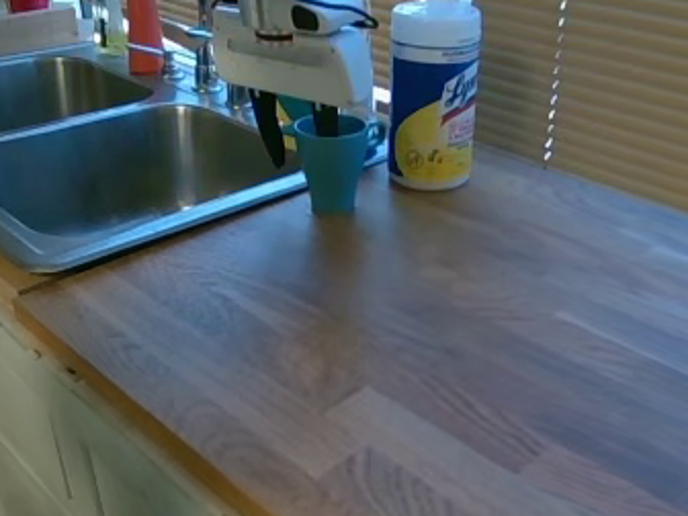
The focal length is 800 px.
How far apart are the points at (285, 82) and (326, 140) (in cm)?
7.4
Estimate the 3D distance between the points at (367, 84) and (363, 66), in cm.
2.0
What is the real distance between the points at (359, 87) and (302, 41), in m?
0.072
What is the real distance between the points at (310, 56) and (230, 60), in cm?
11.8
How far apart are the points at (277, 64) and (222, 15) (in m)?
0.086
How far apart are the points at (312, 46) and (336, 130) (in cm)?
10.1
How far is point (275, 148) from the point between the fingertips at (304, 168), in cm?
4.1
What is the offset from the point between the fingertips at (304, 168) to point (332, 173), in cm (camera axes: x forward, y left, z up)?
-2.5, -3.4, -0.9
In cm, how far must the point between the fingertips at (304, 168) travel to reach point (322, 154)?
5.2
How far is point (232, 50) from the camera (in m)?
0.880
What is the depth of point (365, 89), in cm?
81.5
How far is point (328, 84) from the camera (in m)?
0.821
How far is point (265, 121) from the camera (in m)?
0.917
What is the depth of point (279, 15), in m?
0.785
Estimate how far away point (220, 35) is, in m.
0.879
